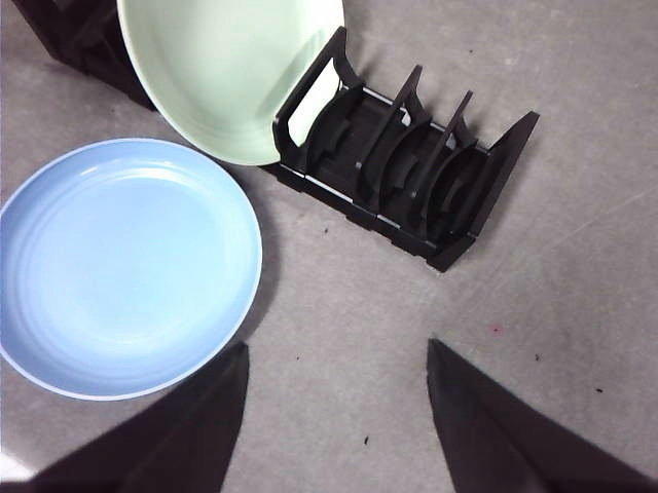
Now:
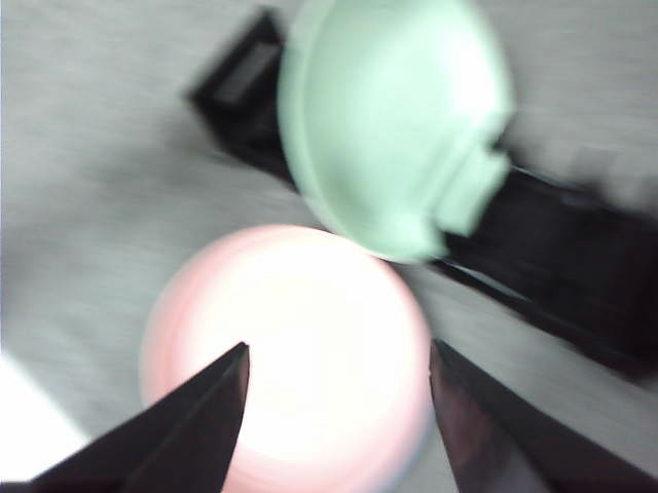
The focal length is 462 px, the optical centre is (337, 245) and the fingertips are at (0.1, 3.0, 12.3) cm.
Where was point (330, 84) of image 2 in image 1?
out of view
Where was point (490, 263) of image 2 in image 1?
[323, 170]
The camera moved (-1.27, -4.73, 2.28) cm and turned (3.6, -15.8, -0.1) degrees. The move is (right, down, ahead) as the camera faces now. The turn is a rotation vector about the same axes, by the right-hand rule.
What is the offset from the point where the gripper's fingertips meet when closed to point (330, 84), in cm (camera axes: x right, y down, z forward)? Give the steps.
Match in image 1: out of view, so can't triangulate
Estimated depth ≈ 31.1 cm
Right of the camera = (x - centre x) · depth / focal length = (330 - 337) · 31.1 / 462 = -0.5 cm
Down from the camera = (y - centre y) · depth / focal length = (84 - 245) · 31.1 / 462 = -10.8 cm
From the fingertips = (right, down, depth) - fingertips = (-0.5, -10.8, 31.1) - (0.1, 3.0, 12.3) = (-0.6, -13.8, 18.8) cm
If I closed now, would that point be between the fingertips? no
